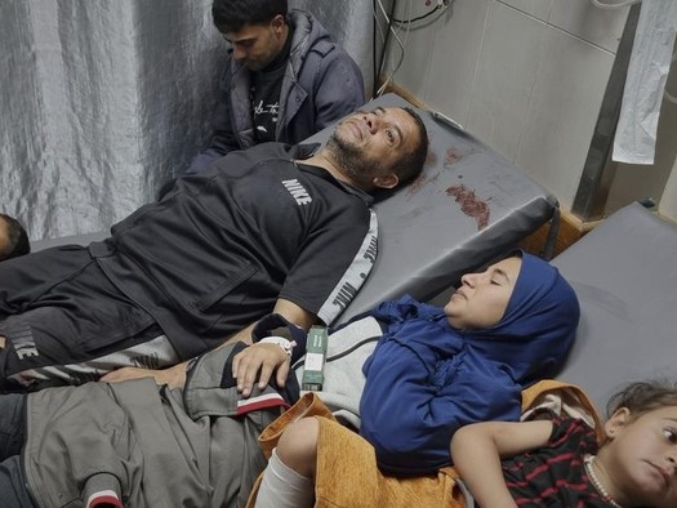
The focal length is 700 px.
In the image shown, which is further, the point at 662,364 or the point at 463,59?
the point at 463,59

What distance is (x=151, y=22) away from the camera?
7.03 ft

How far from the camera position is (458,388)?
3.90 ft

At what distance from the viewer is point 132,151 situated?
90.1 inches

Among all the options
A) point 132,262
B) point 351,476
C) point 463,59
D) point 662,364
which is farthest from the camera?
point 463,59

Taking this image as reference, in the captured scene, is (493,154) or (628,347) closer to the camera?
(628,347)

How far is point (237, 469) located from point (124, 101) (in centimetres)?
143

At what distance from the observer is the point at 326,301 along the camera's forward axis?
149 cm

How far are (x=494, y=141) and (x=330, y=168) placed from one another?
0.61m

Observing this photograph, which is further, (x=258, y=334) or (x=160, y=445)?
(x=258, y=334)

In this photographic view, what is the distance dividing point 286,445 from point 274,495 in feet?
0.29

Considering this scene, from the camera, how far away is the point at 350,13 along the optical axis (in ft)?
8.00

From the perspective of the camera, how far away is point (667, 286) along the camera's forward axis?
1.31 m

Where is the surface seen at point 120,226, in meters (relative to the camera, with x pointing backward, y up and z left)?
(-1.68, 0.07, 0.53)

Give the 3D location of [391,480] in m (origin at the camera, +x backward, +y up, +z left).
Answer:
(-1.12, -0.36, -0.08)

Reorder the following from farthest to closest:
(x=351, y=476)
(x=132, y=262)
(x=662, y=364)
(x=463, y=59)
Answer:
(x=463, y=59), (x=132, y=262), (x=662, y=364), (x=351, y=476)

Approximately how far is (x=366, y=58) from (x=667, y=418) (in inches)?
72.1

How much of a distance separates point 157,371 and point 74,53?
4.02 ft

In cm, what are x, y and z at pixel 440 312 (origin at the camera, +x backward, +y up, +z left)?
(-135, -11, -19)

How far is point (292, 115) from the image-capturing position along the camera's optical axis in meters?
2.17

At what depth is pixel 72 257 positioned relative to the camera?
1612 mm

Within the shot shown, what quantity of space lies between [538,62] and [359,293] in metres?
0.85

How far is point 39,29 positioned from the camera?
83.3 inches
